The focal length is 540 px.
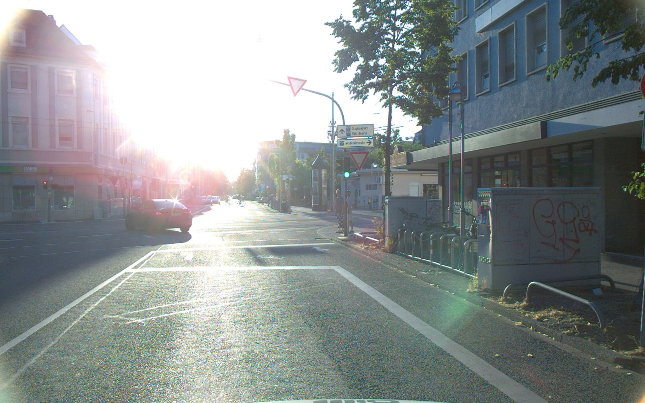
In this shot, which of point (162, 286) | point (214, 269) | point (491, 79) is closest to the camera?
point (162, 286)

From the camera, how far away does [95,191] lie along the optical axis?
41076mm

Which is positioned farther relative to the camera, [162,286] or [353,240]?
[353,240]

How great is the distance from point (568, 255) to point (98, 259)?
37.2 feet

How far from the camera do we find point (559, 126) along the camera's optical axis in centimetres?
1275

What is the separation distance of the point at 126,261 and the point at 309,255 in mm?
4766

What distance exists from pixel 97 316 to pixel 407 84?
11.6 m

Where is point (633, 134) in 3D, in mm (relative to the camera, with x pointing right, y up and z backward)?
(7381, 1475, -13092)

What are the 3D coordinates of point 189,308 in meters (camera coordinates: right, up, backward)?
(-1.95, -1.49, -7.67)

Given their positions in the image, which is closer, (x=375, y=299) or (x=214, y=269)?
(x=375, y=299)

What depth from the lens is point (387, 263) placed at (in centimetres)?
1343

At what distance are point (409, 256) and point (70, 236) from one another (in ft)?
53.1

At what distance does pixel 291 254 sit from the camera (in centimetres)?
1523

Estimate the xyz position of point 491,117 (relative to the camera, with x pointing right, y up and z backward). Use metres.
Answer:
(5.83, 2.75, -19.29)

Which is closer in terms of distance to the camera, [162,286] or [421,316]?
[421,316]

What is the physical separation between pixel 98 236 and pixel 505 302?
19.6 metres

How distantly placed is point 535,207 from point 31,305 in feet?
26.3

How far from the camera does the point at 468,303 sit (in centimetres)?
821

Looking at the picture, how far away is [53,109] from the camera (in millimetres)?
39149

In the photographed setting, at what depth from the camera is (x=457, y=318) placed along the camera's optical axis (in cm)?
718

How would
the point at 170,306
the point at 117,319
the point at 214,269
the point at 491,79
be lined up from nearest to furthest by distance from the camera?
the point at 117,319
the point at 170,306
the point at 214,269
the point at 491,79

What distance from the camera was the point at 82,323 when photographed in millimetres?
6780

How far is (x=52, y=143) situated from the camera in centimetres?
3917
